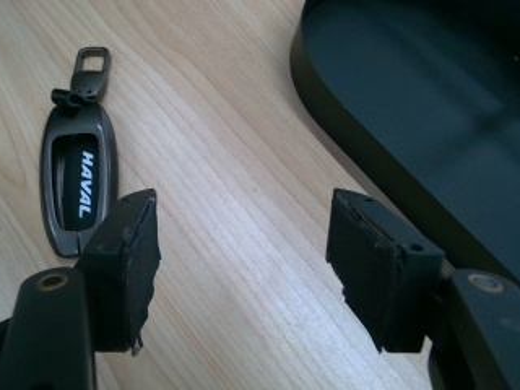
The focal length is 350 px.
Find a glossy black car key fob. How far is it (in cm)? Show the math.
Position in the image: (78, 174)
Endpoints: (43, 151), (116, 151)
Span in pixels = 116 - 43 = 73 px
Physical span ≈ 3.9 cm
Distance = focal length * physical span / span in pixels = 350 * 3.9 / 73 = 18.7 cm
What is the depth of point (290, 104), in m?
0.228
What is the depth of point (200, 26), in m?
0.248
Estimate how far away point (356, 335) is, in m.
0.181
